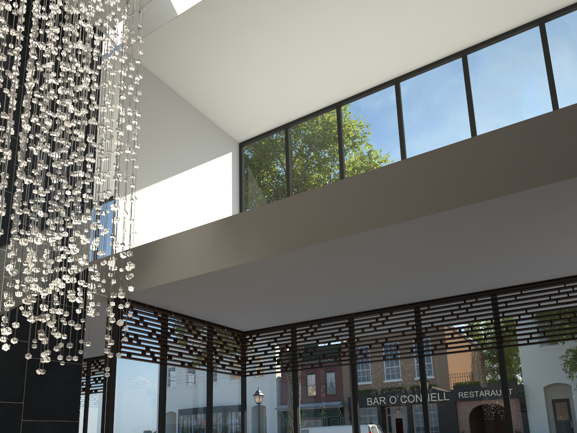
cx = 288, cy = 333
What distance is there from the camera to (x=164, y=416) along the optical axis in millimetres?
5592

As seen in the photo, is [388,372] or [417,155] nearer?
[417,155]

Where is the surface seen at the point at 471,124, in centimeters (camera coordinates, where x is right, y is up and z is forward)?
(221, 251, 585)

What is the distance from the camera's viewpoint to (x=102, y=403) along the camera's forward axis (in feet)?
16.3

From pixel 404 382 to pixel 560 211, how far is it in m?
2.76

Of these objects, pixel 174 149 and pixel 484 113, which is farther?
pixel 174 149

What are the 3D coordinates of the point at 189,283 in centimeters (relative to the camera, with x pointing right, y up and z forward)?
(-99, 50, 487)

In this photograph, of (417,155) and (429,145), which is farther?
(429,145)

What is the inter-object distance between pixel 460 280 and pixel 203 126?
174 inches

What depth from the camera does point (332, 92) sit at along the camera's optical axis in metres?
6.75

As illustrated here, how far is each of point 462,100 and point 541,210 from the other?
321cm

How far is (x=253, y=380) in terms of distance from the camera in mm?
6942

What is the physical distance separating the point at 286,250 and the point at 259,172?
3.88 meters

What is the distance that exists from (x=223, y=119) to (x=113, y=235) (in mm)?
4755

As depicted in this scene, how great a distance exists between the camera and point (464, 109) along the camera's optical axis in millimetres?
5959

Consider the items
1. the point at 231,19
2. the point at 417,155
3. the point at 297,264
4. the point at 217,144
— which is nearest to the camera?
the point at 417,155

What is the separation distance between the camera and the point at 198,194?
22.2 ft

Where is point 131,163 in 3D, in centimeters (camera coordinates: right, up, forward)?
(-186, 201, 577)

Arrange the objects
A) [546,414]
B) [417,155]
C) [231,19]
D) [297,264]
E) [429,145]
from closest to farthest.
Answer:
[417,155]
[297,264]
[546,414]
[231,19]
[429,145]

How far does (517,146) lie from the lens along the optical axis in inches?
128

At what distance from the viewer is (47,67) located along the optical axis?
12.0 feet

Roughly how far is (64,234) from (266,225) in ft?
5.42

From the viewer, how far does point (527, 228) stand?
379cm
